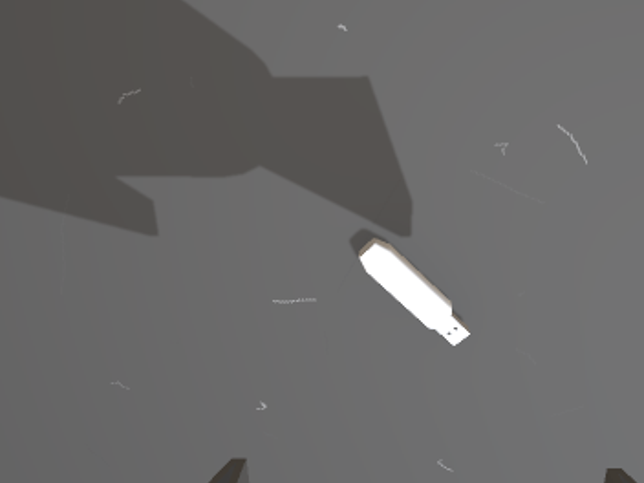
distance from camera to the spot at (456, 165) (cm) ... 17.6
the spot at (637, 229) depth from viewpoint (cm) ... 17.7
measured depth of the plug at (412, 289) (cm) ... 18.9
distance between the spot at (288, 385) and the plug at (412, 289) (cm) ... 7.5
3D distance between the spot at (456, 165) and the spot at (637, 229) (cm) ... 7.2
